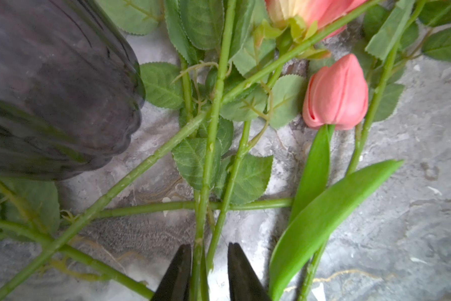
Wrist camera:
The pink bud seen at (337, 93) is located 11.6 cm from the end effector's fingertips.
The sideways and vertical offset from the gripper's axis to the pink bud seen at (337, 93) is 7.8 cm to the right and 7.3 cm up.
